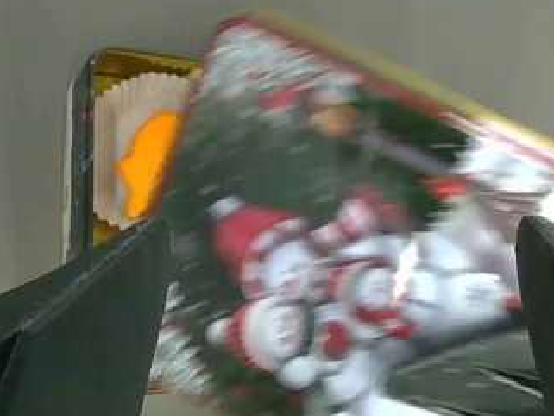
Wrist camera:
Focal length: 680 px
Input: How far away from the viewer does point column 180, row 94 sit?
(A) 0.741m
(B) 0.205m
(C) 0.390m
Output: (C)
Input: delta depth point column 339, row 225 vs point column 21, row 401?
(A) 0.380m
(B) 0.182m
Output: (B)
Input: Estimate how far from the lens point column 309, row 12 is.
(A) 1.398m
(B) 0.806m
(C) 0.465m
(D) 2.426m
Output: (C)
